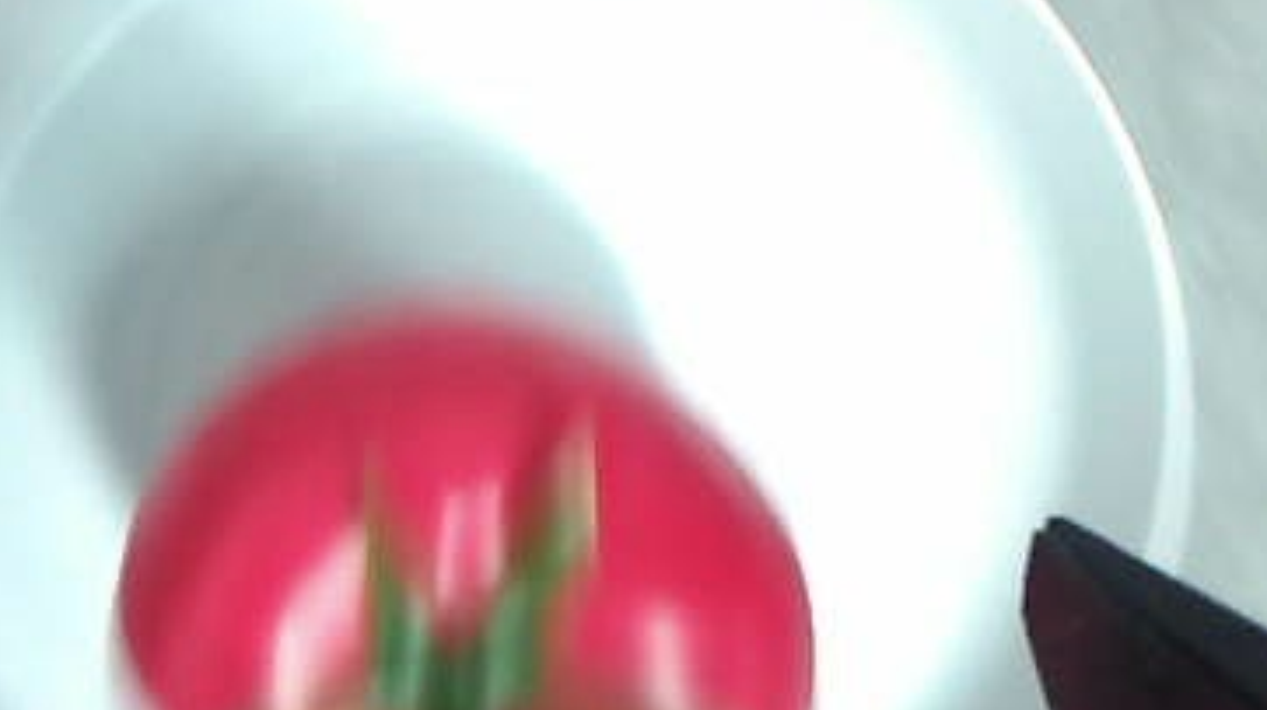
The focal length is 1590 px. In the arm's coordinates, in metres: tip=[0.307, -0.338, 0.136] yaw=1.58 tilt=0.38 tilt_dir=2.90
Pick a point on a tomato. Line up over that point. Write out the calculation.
Tomato: pixel (470, 652)
Spot straight below the gripper: (416, 480)
Error right in the image ≈ 0.005 m
Error up in the image ≈ -0.017 m
Image right, in the arm's axes = (cos(yaw), sin(yaw)) = (cos(1.58), sin(1.58)) = (-0.009, 1.000)
Image up, in the arm's axes = (-sin(yaw), cos(yaw)) = (-1.000, -0.009)
Move = error right × image right + error up × image up = 0.005 × (-0.009, 1.000) + (-0.017) × (-1.000, -0.009) = (0.017, 0.005) m
Target = tip + move = (0.307, -0.338) + (0.017, 0.005) = (0.324, -0.333) m
Distance to move = √(0.017² + 0.005²) = 0.018 m
Lined up to begin with (within 0.02 m)? 0.018 < 0.02, so yes
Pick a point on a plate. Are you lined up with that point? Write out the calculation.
Plate: pixel (698, 85)
Spot straight below the gripper: (416, 480)
Error right in the image ≈ 0.044 m
Error up in the image ≈ 0.046 m
Image right, in the arm's axes = (cos(yaw), sin(yaw)) = (cos(1.58), sin(1.58)) = (-0.009, 1.000)
Image up, in the arm's axes = (-sin(yaw), cos(yaw)) = (-1.000, -0.009)
Move = error right × image right + error up × image up = 0.044 × (-0.009, 1.000) + 0.046 × (-1.000, -0.009) = (-0.046, 0.044) m
Target = tip + move = (0.307, -0.338) + (-0.046, 0.044) = (0.261, -0.294) m
Distance to move = √((-0.046)² + 0.044²) = 0.064 m
Lined up (within 0.02 m)? 0.064 ≥ 0.02, so no
